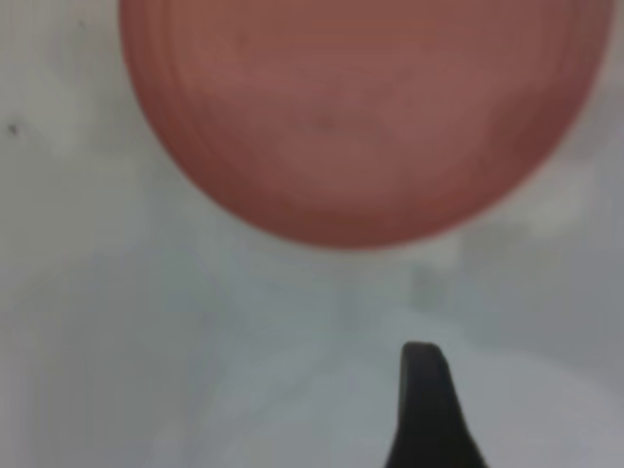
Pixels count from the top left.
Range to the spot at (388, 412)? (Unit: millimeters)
279mm.
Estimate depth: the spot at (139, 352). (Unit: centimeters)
31.0cm.
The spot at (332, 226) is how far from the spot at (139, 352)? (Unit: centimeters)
12.5cm.
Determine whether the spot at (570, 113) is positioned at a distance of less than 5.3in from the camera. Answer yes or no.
No.
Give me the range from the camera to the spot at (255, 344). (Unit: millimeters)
293mm.
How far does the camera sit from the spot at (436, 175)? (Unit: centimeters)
25.8cm.
